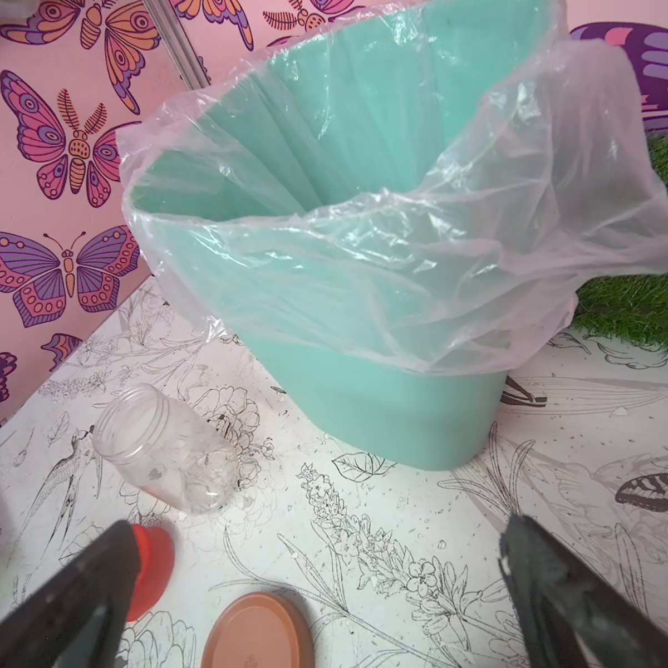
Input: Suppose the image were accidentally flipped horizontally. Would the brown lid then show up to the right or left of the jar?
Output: left
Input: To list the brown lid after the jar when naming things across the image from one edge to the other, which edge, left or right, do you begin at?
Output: left
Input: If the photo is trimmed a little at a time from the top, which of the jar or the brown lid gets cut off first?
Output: the jar
